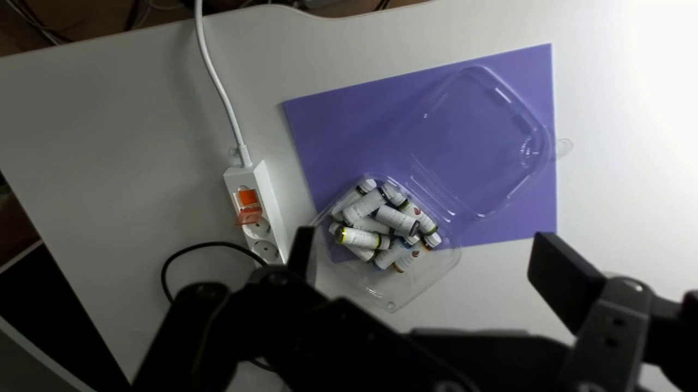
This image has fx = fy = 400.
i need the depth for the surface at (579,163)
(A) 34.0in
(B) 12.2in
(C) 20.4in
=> (C) 20.4in
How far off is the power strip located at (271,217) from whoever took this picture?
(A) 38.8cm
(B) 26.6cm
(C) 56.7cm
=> (C) 56.7cm
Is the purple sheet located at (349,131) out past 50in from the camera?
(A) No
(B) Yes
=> (A) No
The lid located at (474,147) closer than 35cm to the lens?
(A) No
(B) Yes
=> (A) No
